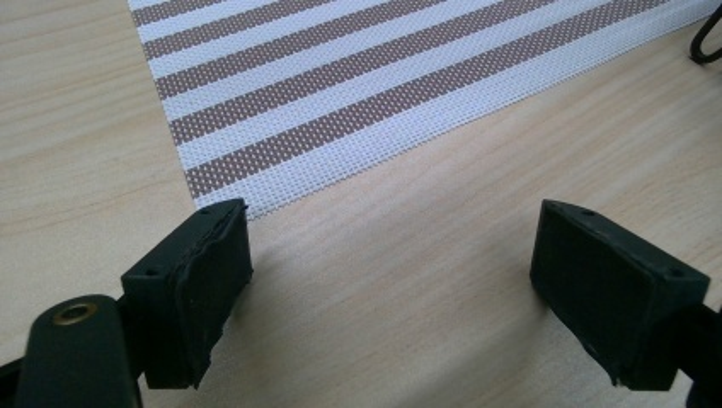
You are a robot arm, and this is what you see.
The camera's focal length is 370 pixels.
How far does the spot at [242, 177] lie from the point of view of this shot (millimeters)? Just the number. 118
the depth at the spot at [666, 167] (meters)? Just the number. 0.121
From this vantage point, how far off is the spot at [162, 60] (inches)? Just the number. 5.6
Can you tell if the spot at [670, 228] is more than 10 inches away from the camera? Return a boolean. false
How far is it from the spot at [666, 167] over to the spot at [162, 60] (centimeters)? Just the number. 18.4
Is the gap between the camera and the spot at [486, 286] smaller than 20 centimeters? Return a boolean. true
